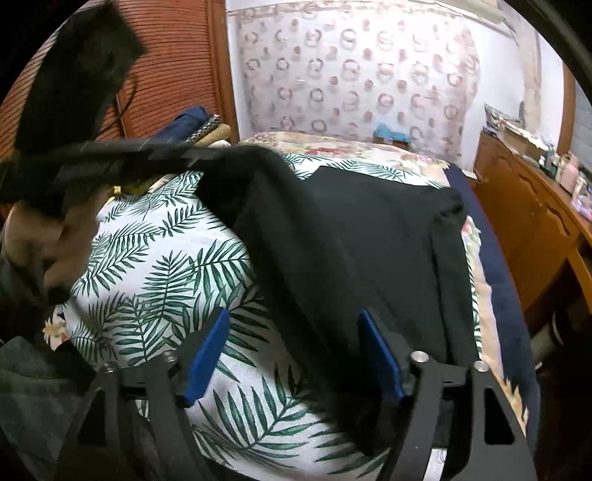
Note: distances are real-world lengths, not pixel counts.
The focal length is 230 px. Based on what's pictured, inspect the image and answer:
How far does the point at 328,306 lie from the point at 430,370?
62mm

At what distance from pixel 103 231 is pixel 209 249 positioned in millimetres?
238

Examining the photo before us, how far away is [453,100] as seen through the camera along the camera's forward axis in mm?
1288

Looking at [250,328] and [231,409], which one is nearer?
[231,409]

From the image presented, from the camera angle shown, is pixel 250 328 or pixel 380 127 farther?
pixel 380 127

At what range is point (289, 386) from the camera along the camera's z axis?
12.9 centimetres

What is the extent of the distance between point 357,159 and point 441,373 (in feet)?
3.944

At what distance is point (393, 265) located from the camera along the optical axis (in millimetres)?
195

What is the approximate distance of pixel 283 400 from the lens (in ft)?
0.400

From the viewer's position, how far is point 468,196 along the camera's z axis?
2.793 feet

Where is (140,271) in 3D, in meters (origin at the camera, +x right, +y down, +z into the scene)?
(-0.174, 0.024, 0.210)

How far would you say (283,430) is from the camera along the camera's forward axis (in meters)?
0.107

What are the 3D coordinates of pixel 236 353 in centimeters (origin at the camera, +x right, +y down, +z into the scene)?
(-4.3, 7.2, 14.6)

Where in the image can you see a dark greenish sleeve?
(33,374)

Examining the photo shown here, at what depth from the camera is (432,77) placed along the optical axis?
49.16 inches

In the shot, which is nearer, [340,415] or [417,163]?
[340,415]

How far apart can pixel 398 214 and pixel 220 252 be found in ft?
0.661

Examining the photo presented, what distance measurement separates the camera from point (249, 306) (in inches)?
6.90
